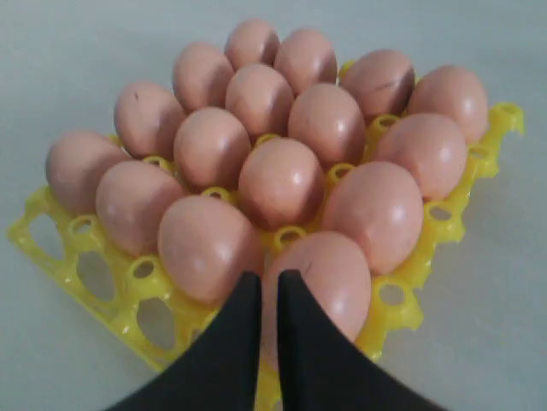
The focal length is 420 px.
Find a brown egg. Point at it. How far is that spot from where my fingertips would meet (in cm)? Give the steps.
Where the fingertips would meet: at (270, 300), depth ~ 12.0 cm
Brown egg: at (374, 205), depth ~ 16.1 cm
Ahead = object depth - fingertip depth = 16.1 - 12.0 = 4.1 cm
Right of the fingertips ~ 4.0 cm
Down from the fingertips ~ -2.5 cm
Total distance = sqrt(ahead**2 + right**2 + down**2) = sqrt(4.1**2 + 4.0**2 + (-2.5)**2) = 6.2 cm
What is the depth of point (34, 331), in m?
0.22
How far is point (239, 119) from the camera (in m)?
0.23
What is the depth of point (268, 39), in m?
0.27
